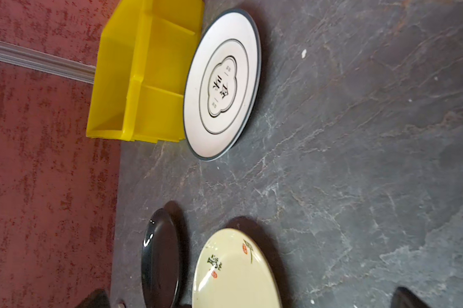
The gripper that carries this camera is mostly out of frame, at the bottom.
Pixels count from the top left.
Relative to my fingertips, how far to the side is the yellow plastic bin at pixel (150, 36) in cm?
Left by 13.0cm.
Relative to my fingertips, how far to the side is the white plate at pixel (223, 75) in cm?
Left by 2.4cm.
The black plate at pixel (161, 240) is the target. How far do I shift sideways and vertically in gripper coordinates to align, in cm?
Left by 13.0cm, down by 24.7cm.
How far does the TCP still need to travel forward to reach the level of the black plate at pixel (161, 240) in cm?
28.3cm.
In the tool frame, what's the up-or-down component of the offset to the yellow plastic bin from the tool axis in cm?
Up by 3.4cm.
